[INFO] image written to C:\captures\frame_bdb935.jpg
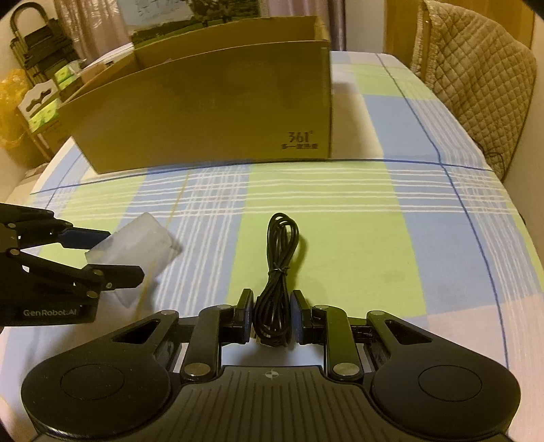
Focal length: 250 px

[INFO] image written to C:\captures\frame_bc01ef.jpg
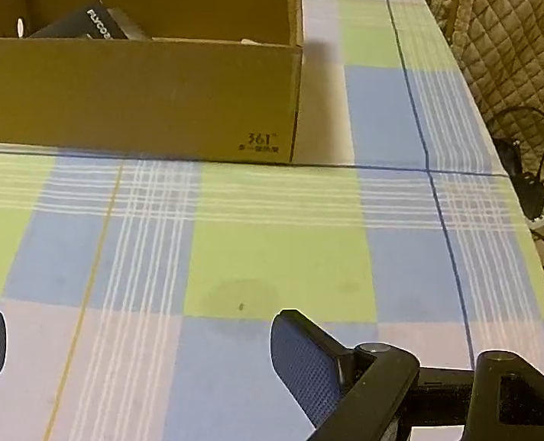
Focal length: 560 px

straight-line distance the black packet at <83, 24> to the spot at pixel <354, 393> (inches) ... 20.4
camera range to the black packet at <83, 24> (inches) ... 20.1
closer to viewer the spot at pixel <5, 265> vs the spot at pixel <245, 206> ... spot at pixel <5, 265>
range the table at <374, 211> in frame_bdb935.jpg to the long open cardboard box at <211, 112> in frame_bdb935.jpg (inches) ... 6.8
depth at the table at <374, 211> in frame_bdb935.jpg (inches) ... 8.1
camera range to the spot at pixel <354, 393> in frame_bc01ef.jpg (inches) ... 3.3
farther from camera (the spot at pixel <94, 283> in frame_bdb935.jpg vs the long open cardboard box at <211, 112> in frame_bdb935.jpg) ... long open cardboard box at <211, 112> in frame_bdb935.jpg
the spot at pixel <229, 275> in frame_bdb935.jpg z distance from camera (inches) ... 7.5
